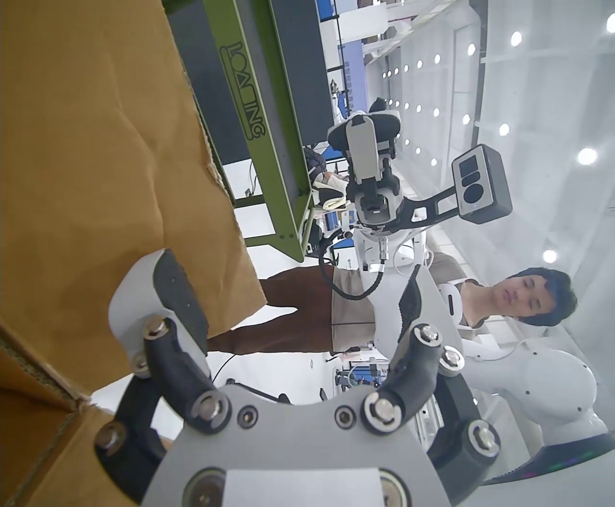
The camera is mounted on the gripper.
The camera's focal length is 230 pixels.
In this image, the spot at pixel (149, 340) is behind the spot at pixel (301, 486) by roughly 0.02 metres.
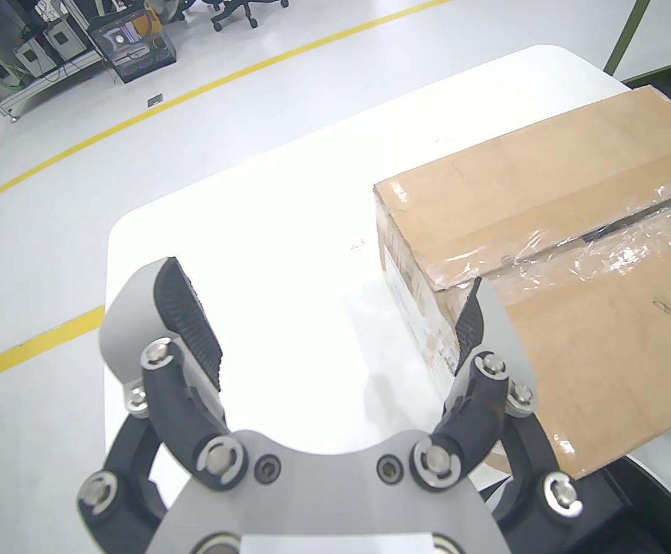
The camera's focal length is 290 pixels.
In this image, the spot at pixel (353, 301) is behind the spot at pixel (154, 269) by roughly 0.29 metres.
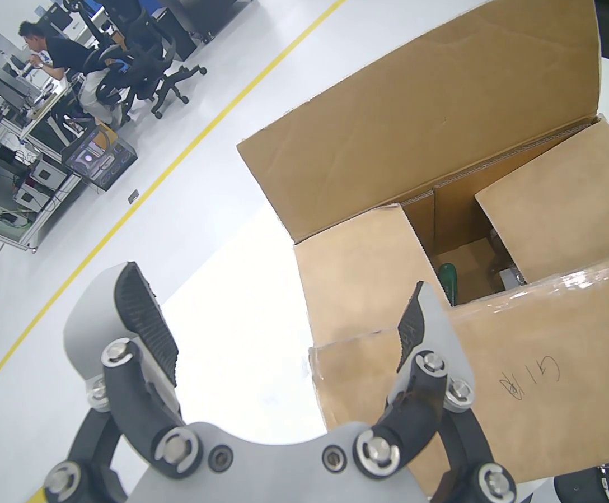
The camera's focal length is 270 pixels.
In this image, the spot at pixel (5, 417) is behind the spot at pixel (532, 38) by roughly 1.37 metres.
